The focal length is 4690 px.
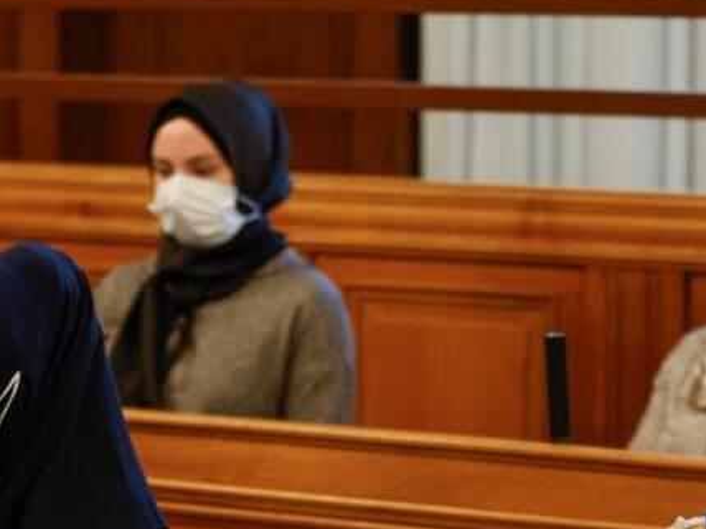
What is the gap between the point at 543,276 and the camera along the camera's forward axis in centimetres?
1070

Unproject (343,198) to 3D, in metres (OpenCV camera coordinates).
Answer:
(-0.02, -0.16, 11.12)

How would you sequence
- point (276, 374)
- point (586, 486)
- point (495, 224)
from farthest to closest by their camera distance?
point (495, 224) → point (276, 374) → point (586, 486)

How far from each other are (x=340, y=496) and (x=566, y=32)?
5297 mm

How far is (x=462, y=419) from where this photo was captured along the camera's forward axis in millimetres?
10978

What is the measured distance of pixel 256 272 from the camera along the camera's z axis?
9324 mm

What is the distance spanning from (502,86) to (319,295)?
311cm

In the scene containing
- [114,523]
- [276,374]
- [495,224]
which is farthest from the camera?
[495,224]

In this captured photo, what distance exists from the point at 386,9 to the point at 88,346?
573 cm

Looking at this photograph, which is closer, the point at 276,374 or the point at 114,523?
the point at 114,523

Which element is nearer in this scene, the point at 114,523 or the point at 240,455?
the point at 114,523

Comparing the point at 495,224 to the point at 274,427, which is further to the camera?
the point at 495,224

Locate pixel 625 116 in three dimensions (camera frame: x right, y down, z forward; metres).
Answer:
(0.67, -0.36, 11.52)

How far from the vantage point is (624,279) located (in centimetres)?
1048

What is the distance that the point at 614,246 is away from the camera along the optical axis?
10.5m

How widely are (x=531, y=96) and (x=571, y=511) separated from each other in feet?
13.6

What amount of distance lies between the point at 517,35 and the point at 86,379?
713 cm

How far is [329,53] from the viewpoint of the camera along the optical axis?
1386 cm

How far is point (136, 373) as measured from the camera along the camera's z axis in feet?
30.5

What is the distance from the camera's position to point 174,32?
1441 centimetres

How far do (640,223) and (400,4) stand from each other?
3.95 feet

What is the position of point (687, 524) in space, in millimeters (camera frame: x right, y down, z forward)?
(361, 282, 5063)

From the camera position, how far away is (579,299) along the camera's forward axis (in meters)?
10.6
